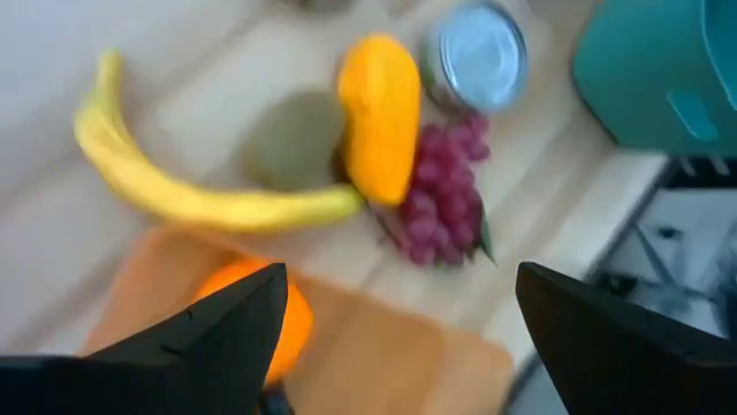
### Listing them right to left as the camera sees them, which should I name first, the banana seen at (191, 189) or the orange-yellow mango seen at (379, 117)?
the orange-yellow mango

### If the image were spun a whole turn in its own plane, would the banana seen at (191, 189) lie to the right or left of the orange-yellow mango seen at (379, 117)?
left

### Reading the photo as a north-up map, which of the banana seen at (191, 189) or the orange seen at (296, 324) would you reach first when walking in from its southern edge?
the orange

